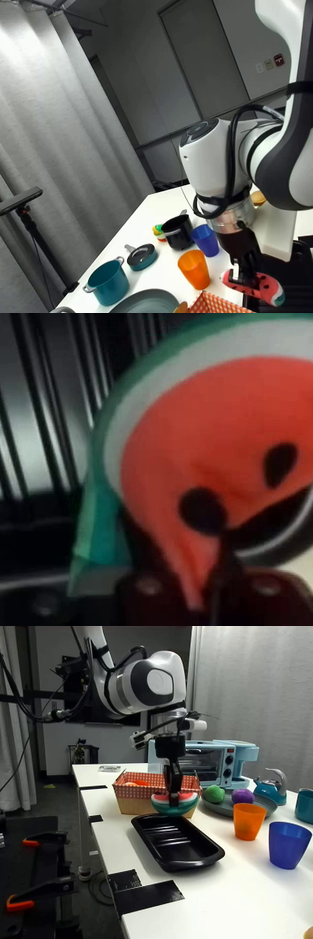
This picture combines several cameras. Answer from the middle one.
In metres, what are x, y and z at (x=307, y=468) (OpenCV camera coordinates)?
(0.028, 0.000, 0.150)

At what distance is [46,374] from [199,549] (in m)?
0.105

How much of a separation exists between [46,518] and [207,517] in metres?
0.120

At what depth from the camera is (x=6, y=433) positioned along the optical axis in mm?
239

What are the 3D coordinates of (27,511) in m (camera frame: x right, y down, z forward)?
(-0.044, 0.015, 0.253)

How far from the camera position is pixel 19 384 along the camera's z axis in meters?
0.232

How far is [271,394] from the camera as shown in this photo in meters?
0.143

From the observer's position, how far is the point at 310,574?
269mm

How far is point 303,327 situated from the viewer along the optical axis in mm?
141

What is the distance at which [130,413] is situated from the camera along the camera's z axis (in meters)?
0.148

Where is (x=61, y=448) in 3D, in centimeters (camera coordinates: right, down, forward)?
(-3.1, -0.7, 24.3)

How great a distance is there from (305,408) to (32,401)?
112 millimetres

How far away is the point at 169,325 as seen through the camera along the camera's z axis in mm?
226

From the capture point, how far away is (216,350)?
5.62 inches

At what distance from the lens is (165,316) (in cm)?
22.4
